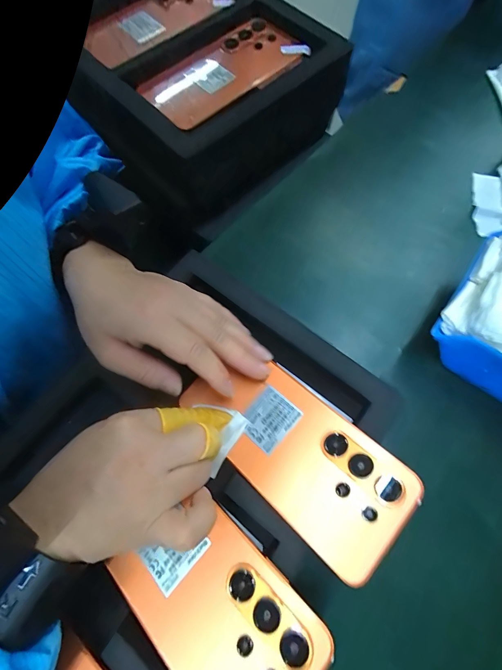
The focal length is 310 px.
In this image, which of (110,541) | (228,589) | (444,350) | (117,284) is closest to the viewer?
(110,541)

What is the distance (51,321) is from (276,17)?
15.75 inches

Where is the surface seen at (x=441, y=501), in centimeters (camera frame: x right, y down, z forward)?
(14.9, 13.1, 24.0)

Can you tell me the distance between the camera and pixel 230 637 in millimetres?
177

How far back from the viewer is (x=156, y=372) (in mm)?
216

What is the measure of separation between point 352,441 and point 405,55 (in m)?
0.842

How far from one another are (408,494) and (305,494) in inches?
2.52

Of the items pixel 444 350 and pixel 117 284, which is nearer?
pixel 117 284

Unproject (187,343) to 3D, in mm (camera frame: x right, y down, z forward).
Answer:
(-42, 6, 206)

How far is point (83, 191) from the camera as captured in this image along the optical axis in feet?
0.826

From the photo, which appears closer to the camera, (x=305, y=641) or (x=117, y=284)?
(x=305, y=641)

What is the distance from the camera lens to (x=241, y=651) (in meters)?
0.173

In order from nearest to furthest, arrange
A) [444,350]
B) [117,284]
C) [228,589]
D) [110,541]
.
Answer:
[110,541] < [228,589] < [117,284] < [444,350]

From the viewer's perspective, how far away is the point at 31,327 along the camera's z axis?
0.229 meters

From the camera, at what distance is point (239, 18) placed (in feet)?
1.156

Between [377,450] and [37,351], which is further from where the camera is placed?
[37,351]

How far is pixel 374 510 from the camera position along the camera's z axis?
0.192 m

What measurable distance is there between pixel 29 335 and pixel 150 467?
14.8 centimetres

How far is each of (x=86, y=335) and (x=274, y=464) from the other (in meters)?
0.159

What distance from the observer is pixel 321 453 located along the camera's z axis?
21.2 centimetres

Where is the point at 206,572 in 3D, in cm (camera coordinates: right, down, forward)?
(-2.8, 15.0, 19.4)

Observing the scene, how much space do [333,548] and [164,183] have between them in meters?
0.343

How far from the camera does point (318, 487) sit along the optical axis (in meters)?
0.204
